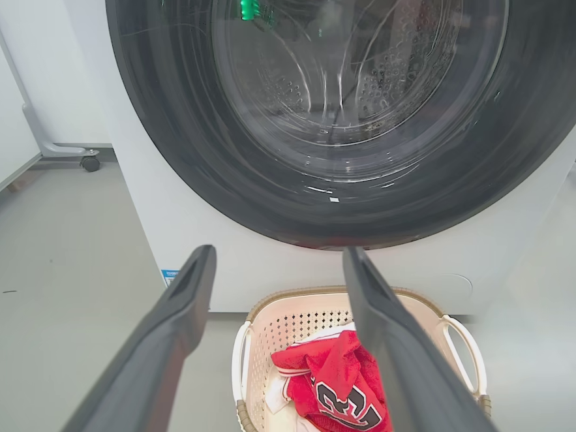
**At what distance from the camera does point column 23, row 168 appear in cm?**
94.5

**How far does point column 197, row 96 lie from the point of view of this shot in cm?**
34.0

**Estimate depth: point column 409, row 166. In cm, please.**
38.2

